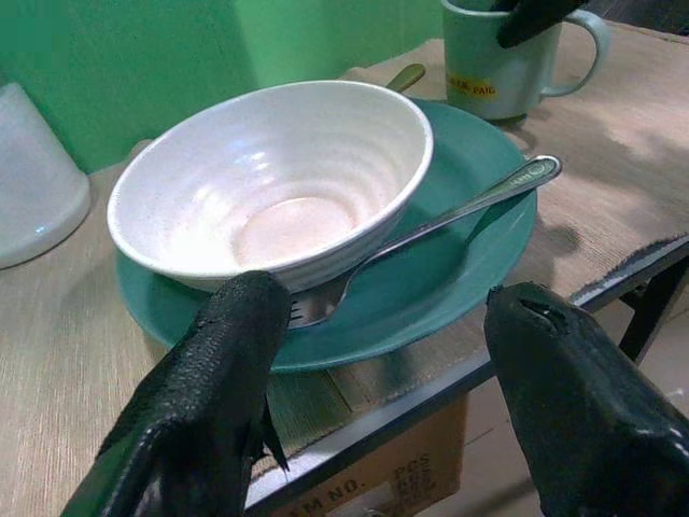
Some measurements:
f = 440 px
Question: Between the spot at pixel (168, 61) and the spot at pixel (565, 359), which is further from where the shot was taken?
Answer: That would be the spot at pixel (168, 61).

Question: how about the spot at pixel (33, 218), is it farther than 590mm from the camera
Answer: no

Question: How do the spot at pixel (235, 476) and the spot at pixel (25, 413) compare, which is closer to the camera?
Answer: That's the spot at pixel (235, 476).

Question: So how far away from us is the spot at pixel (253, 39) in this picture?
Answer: Somewhere near 379mm.

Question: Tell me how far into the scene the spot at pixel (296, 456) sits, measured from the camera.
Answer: It's about 182mm away.

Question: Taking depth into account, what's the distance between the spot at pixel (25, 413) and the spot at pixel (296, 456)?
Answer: The distance is about 141mm.

